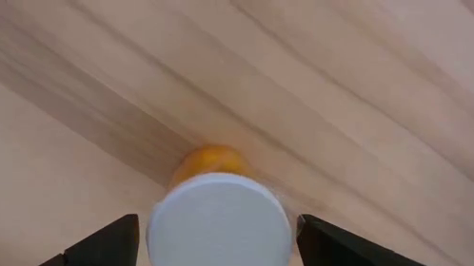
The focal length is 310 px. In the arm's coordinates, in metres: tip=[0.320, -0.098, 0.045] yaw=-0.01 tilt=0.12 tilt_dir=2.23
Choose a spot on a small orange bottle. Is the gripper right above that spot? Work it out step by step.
Small orange bottle: pixel (216, 231)
Going straight down, the gripper lands at: (223, 225)
Offset right in the image ≈ -0.002 m
Offset up in the image ≈ 0.004 m
Image right, in the arm's axes = (cos(yaw), sin(yaw)) = (cos(-0.01), sin(-0.01)) = (1.000, -0.010)
Image up, in the arm's axes = (-sin(yaw), cos(yaw)) = (0.010, 1.000)
Move = offset right × image right + offset up × image up = -0.002 × (1.000, -0.010) + 0.004 × (0.010, 1.000) = (-0.002, 0.004) m
Target = tip + move = (0.320, -0.098) + (-0.002, 0.004) = (0.318, -0.094) m
Distance to move = √((-0.002)² + 0.004²) = 0.004 m
Lined up (within 0.02 m)? 0.004 < 0.02, so yes
